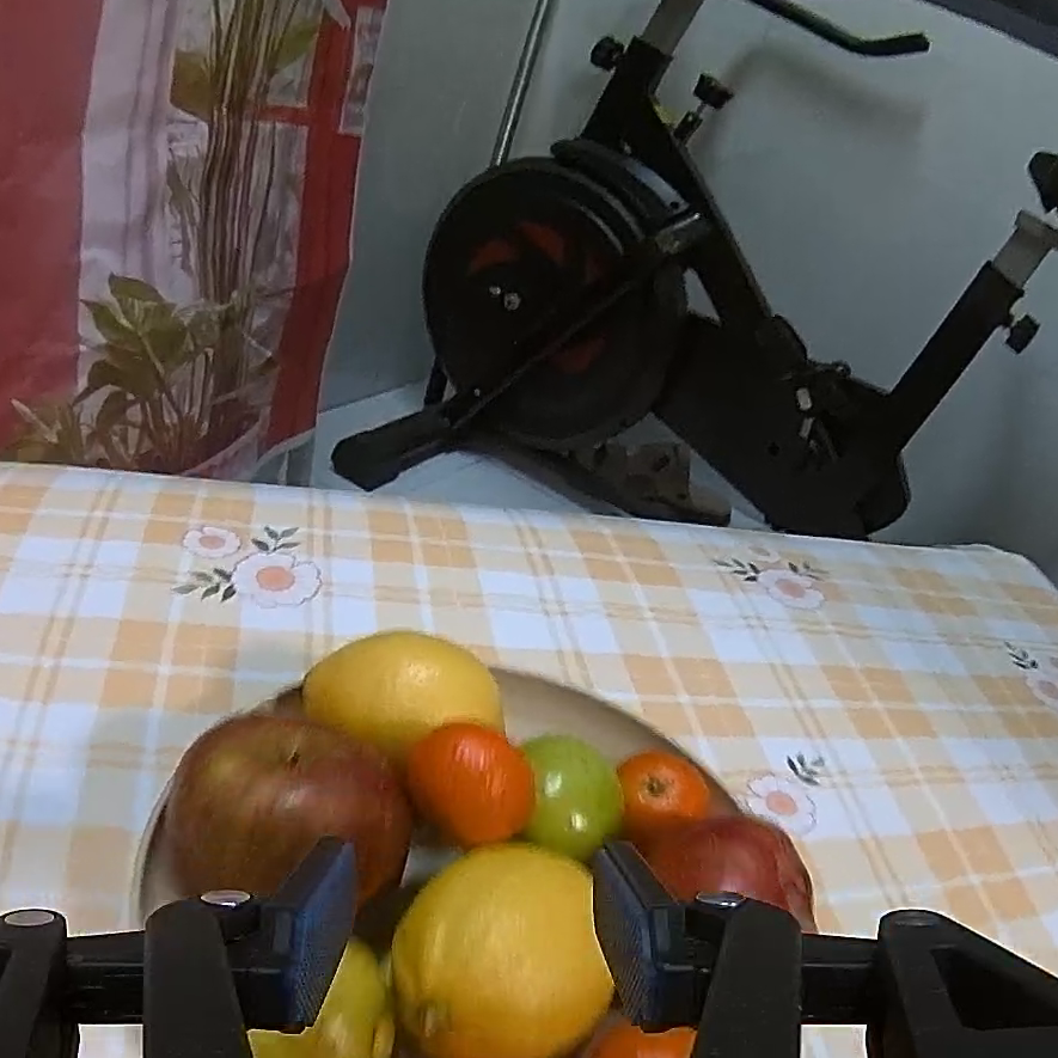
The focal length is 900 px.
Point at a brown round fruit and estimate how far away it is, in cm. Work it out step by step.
Location: (258, 790)
Endpoints: (166, 804), (409, 809)
Size in the image = √((409 − 166)² + (809 − 804)²) = 243 px
True size ≈ 6.4 cm
Distance from the camera = focal length × true size ÷ size in the image = 900 × 6.4 ÷ 243 = 23.7 cm
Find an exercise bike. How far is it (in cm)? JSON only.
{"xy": [563, 332], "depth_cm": 130.5}
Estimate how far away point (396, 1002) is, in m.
0.202
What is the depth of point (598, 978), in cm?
21.4
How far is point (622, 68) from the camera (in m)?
1.071
